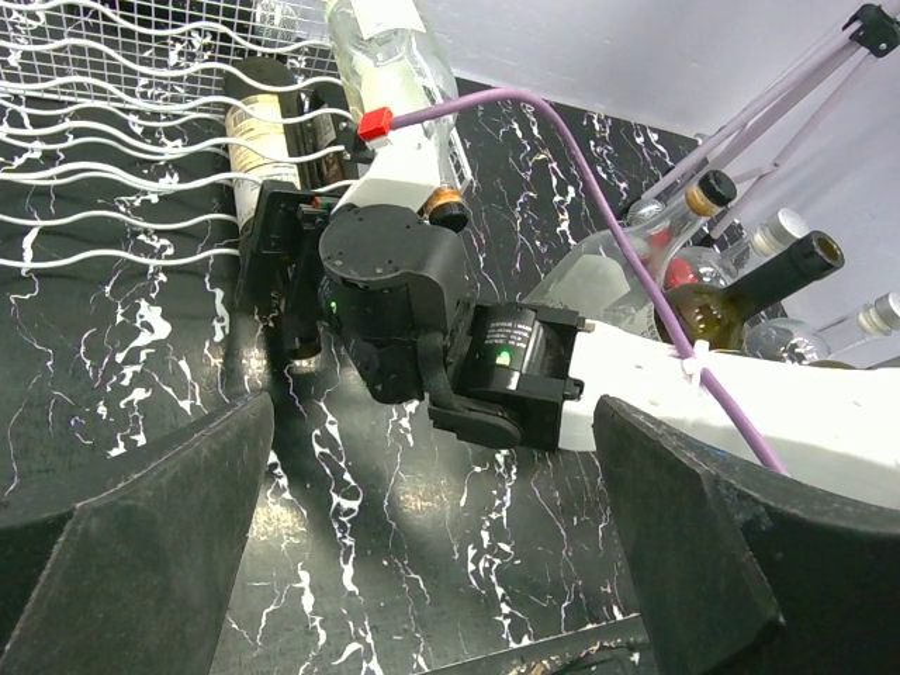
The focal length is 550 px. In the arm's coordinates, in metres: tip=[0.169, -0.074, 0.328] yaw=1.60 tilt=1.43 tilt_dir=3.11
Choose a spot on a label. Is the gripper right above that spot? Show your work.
Label: at (376, 24)
Where the gripper would land: (256, 569)
Gap right in the image ≈ -0.002 m
Gap up in the image ≈ 0.378 m
Image right, in the arm's axes = (cos(yaw), sin(yaw)) = (cos(1.60), sin(1.60)) = (-0.029, 1.000)
Image up, in the arm's axes = (-sin(yaw), cos(yaw)) = (-1.000, -0.029)
Move = gap right × image right + gap up × image up = -0.002 × (-0.029, 1.000) + 0.378 × (-1.000, -0.029) = (-0.378, -0.013) m
New position = tip + move = (0.169, -0.074) + (-0.378, -0.013) = (-0.209, -0.087) m
Distance to move = √((-0.378)² + (-0.013)²) = 0.378 m
Lined up (within 0.02 m)? 0.378 ≥ 0.02, so no
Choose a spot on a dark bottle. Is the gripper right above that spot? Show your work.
Dark bottle: at (710, 312)
Where the gripper would land: (256, 569)
Gap right in the image ≈ 0.263 m
Gap up in the image ≈ 0.163 m
Image right, in the arm's axes = (cos(yaw), sin(yaw)) = (cos(1.60), sin(1.60)) = (-0.029, 1.000)
Image up, in the arm's axes = (-sin(yaw), cos(yaw)) = (-1.000, -0.029)
Move = gap right × image right + gap up × image up = 0.263 × (-0.029, 1.000) + 0.163 × (-1.000, -0.029) = (-0.171, 0.258) m
New position = tip + move = (0.169, -0.074) + (-0.171, 0.258) = (-0.002, 0.184) m
Distance to move = √((-0.171)² + 0.258²) = 0.310 m
Lined up (within 0.02 m)? 0.310 ≥ 0.02, so no
